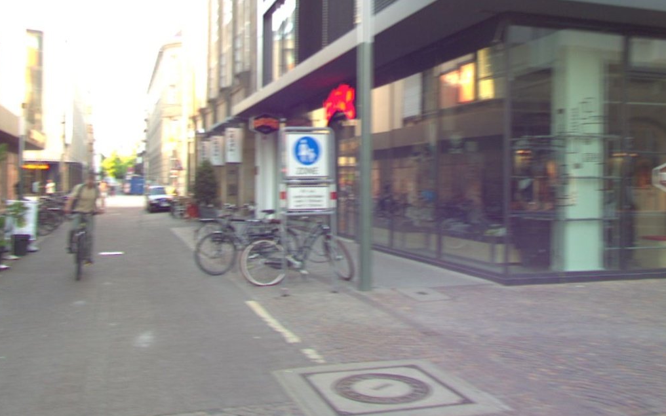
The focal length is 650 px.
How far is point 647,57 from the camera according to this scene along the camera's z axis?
406 inches

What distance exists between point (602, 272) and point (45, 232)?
56.3 ft

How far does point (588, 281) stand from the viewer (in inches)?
378

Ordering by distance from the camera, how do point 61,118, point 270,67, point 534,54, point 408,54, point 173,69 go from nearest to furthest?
point 534,54
point 408,54
point 270,67
point 61,118
point 173,69

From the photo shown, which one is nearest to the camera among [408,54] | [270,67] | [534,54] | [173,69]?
[534,54]

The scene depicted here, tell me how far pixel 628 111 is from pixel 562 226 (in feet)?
6.35

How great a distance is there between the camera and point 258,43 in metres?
24.3

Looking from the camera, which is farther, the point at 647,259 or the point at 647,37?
the point at 647,259

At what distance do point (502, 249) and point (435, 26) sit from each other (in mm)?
3647

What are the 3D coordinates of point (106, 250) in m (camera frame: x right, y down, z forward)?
(-5.65, 1.03, 16.38)

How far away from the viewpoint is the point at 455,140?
40.6 ft

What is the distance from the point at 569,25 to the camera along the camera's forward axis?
985 centimetres

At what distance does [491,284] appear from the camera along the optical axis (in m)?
9.48

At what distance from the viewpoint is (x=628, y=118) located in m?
9.75

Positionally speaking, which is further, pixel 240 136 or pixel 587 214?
pixel 240 136

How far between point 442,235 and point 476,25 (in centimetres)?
510

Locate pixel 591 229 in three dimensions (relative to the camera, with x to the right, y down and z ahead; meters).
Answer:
(4.00, 0.32, 10.16)

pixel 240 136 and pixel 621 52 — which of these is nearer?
pixel 621 52

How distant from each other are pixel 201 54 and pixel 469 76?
1376 inches

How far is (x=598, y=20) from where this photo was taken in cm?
957

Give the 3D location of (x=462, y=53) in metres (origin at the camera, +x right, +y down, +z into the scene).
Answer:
(2.45, -2.84, 12.24)

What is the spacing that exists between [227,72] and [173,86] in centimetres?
4690

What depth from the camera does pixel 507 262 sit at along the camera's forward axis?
30.5 feet
